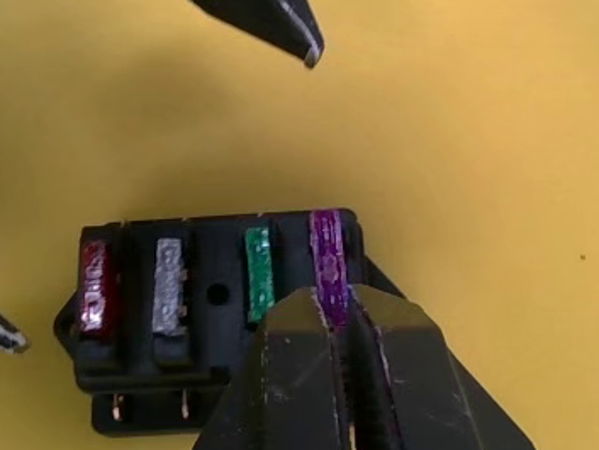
Which one is deeper in the image, point (236, 253) or point (508, 442)? Reply in plain English.
It's point (236, 253).

From the camera's point of view, how much farther is point (97, 241) than point (492, 421)? Reply in plain English.
7.7 centimetres more distance.

I want to know how far point (299, 449) is from the camera. Reply in plain English.
Estimated at 6.3 centimetres.

